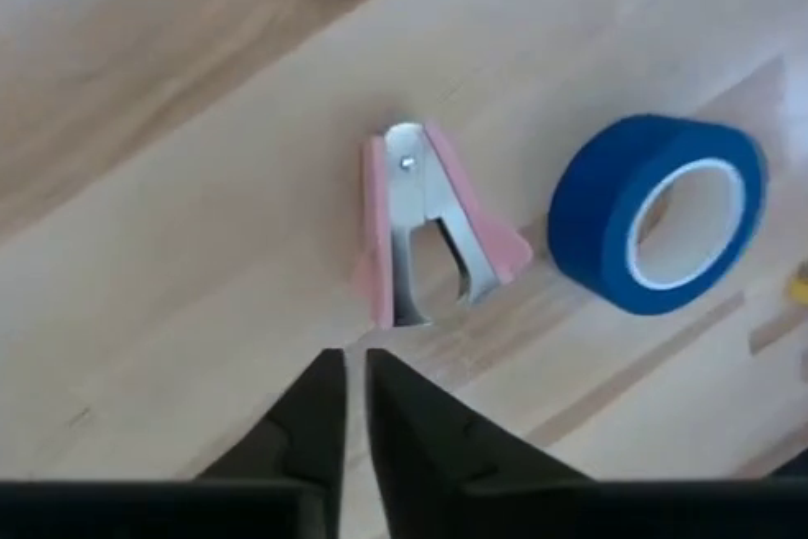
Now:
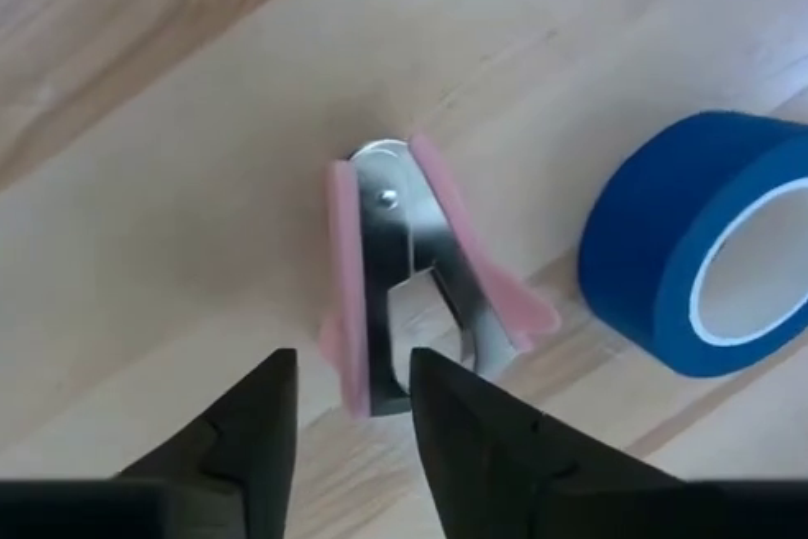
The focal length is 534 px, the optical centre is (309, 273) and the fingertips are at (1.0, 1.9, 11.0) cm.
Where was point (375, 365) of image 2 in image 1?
[399, 285]
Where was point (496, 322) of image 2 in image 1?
[485, 259]
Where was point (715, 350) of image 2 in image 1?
[650, 293]
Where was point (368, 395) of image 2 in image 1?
[392, 310]
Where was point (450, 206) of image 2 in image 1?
[453, 172]
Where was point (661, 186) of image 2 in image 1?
[603, 166]
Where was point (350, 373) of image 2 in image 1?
[378, 293]
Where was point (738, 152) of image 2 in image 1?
[657, 140]
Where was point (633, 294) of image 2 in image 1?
[585, 245]
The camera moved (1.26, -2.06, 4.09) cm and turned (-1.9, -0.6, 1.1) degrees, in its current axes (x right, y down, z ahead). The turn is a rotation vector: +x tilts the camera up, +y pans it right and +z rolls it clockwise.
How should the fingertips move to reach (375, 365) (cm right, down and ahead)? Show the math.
Same point in image 1: (399, 285)
Lens distortion: small
Corrected for the turn = (399, 285) rotated by (1.9, 0.6, -1.1) degrees = (405, 266)
Disparity in y = 266 - 365 = -99 px
Pixels from centre = 266 - 273 = -7 px
Depth = (focal length * move down - pixels from centre * move ahead) / disparity = (534 * (-2.06) - (-7) * 4.09) / (-99) = (-1100.04 - (-28.63)) / (-99) = -1071.41 / (-99) = 10.8 cm
Right of the camera = (x - centre x) * depth / focal length = (375 - 309) * 10.8 / 534 = 1.3 cm
Down from the camera = (y - centre y) * depth / focal length = (365 - 273) * 10.8 / 534 = 1.9 cm
From the fingertips = (right, down, depth) - fingertips = (1.3, 1.9, 10.8) - (1.0, 1.9, 11.0) = (0.3, 0.0, -0.2) cm
If I closed now, would that point be between the fingertips? yes
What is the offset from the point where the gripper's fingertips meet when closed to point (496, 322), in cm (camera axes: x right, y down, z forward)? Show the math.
Same point in image 1: (485, 259)
Lens distortion: small
Corrected for the turn = (485, 259) rotated by (1.9, 0.6, -1.1) degrees = (491, 238)
Disparity in y = 238 - 322 = -84 px
Pixels from centre = 238 - 273 = -35 px
Depth = (focal length * move down - pixels from centre * move ahead) / disparity = (534 * (-2.06) - (-35) * 4.09) / (-84) = (-1100.04 - (-143.15)) / (-84) = -956.89 / (-84) = 11.4 cm
Right of the camera = (x - centre x) * depth / focal length = (496 - 309) * 11.4 / 534 = 4.0 cm
Down from the camera = (y - centre y) * depth / focal length = (322 - 273) * 11.4 / 534 = 1.0 cm
From the fingertips = (right, down, depth) - fingertips = (4.0, 1.0, 11.4) - (1.0, 1.9, 11.0) = (3.0, -0.9, 0.4) cm
If I closed now, would that point be between the fingertips? maybe
